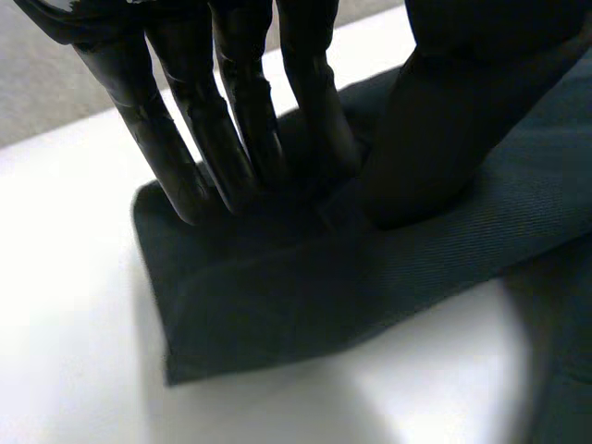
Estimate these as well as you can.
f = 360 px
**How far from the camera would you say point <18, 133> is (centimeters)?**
Around 50.6 centimeters.

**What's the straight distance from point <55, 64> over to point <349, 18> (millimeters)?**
The distance is about 466 millimeters.

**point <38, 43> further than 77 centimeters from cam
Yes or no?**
no

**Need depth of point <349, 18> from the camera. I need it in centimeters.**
Its depth is about 63.3 centimeters.

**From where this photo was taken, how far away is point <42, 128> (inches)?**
Maybe 20.2 inches.

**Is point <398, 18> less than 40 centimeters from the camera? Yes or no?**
no

